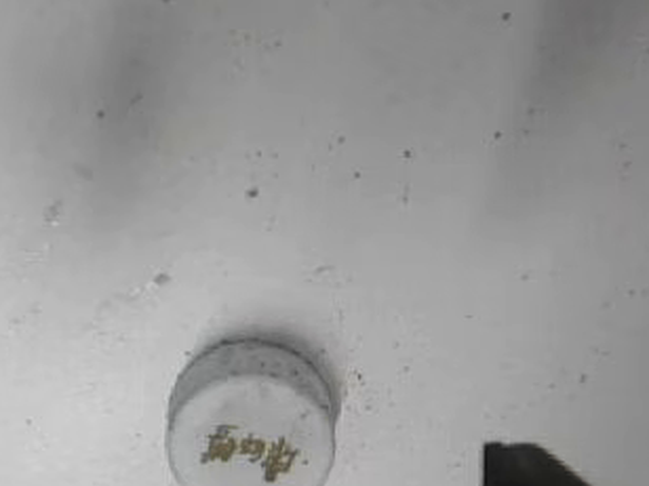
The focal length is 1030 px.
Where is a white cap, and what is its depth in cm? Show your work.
Position in the image: (253, 411)
Edge pixels: (169, 431), (333, 431)
Apparent size = 333 − 169 = 164 px
Real size ≈ 2.6 cm
Distance from the camera = focal length × real size / apparent size = 1030 × 2.6 / 164 = 16.3 cm
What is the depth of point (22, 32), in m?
0.156
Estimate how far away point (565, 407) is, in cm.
17.4
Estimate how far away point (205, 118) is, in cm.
15.9
